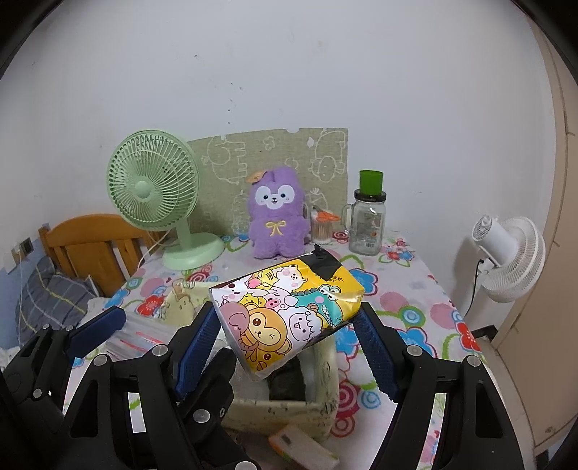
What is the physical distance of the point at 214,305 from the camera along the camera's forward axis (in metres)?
0.107

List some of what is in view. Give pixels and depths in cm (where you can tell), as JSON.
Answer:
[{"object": "yellow fabric basket", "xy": [324, 368], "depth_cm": 16.8}, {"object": "white fan", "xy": [509, 253]}, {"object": "wooden chair", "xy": [90, 246]}, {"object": "purple plush toy", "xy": [276, 213], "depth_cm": 48.7}, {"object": "cotton swab holder", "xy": [322, 228], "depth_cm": 53.5}, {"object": "green lid", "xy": [371, 183], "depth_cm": 42.6}]

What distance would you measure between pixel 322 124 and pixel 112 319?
56.5cm

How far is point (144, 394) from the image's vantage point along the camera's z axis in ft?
0.159

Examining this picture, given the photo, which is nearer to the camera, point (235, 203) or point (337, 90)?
point (337, 90)

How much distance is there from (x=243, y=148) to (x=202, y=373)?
0.553 metres

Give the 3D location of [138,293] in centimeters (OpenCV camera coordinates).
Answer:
(-32.9, 10.1, 40.7)

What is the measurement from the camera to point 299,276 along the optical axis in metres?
0.121

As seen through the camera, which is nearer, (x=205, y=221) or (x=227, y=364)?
(x=227, y=364)

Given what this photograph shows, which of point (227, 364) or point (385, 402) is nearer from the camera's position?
point (227, 364)

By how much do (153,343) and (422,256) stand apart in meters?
0.761

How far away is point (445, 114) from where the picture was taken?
434 mm

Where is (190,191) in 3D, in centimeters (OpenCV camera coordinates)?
(-18.9, -11.0, 39.8)

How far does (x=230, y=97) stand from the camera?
0.466m

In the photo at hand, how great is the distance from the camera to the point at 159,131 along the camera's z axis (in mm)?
320

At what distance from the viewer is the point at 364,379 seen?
0.232 meters

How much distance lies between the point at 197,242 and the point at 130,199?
0.231 m

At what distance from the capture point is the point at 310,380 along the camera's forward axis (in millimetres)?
217
